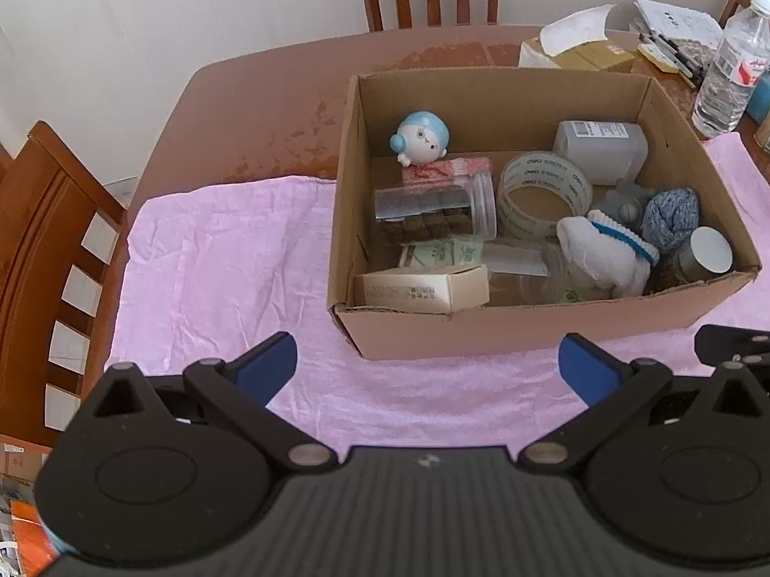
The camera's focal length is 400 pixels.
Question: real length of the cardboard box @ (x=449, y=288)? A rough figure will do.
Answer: 3 inches.

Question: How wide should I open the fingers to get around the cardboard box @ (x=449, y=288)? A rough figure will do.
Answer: 1 inch.

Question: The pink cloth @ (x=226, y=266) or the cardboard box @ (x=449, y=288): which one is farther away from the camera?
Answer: The pink cloth.

